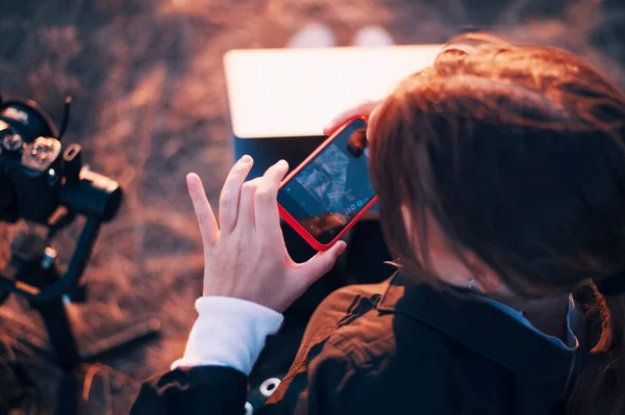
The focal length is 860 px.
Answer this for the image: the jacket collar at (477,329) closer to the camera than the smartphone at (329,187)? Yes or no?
yes
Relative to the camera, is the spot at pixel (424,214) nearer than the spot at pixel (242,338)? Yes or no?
yes
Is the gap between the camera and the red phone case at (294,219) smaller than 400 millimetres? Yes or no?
no
